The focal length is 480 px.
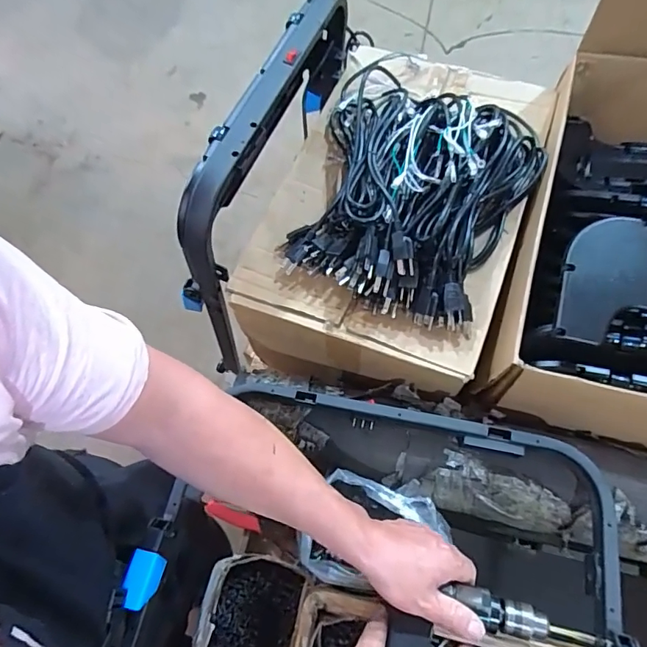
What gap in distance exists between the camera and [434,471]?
59.5cm

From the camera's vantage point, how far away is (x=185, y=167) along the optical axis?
2.08 m

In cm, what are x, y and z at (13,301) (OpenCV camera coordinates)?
(-19.9, -1.4, 30.8)

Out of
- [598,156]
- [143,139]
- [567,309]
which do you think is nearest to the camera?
[567,309]

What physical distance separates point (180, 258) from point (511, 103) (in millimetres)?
1615

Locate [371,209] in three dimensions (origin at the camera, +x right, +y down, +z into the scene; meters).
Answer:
(0.062, -0.146, 0.615)

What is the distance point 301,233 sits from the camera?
66.8cm

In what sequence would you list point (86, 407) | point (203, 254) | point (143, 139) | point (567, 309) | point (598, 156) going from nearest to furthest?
point (86, 407) → point (567, 309) → point (203, 254) → point (598, 156) → point (143, 139)

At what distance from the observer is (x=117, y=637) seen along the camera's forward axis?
467 millimetres

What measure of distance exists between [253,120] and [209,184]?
101 millimetres

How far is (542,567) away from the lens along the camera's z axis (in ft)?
2.50

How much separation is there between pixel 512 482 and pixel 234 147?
0.52 meters

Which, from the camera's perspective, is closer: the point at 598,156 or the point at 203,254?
the point at 203,254

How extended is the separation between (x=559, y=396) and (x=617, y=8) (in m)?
0.72

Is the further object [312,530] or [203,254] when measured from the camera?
[203,254]

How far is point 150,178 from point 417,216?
178.9cm

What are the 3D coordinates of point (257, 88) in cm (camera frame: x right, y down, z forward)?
(-8.7, -31.0, 63.2)

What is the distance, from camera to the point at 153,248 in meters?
2.13

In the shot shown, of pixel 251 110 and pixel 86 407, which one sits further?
pixel 251 110

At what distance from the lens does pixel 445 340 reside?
2.009ft

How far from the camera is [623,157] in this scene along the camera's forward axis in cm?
79.9

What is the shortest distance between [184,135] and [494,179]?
6.219 feet

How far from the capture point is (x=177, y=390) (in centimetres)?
43.4
